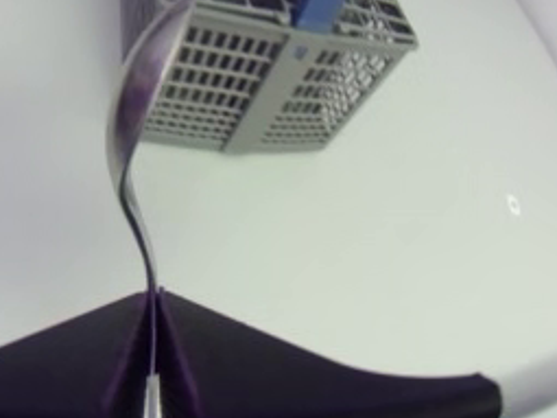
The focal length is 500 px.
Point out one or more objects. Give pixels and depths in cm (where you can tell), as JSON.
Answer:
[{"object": "spoon", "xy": [134, 132]}, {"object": "basket", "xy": [258, 12], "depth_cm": 21.5}]

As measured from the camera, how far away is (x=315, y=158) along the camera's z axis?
35.4 cm

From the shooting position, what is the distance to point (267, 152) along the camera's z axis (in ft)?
1.098

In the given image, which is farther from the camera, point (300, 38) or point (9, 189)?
point (9, 189)

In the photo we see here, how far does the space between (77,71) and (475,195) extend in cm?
33.7

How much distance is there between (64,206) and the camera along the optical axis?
263 millimetres

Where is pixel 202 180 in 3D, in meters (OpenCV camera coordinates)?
(-0.048, -0.018, 0.308)

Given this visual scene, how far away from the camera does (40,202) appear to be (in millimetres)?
257

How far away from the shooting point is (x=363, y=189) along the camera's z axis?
0.361m

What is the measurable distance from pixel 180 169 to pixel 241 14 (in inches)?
4.74

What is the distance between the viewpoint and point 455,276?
364 millimetres

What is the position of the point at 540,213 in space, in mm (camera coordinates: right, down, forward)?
(267, 9, 452)

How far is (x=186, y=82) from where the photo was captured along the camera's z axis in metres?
0.255

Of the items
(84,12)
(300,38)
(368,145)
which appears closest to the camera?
(300,38)

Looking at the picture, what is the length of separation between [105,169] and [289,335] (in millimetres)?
148

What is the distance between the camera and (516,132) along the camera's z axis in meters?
0.495

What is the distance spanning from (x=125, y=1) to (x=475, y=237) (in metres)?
0.326

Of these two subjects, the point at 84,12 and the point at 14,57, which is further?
the point at 84,12
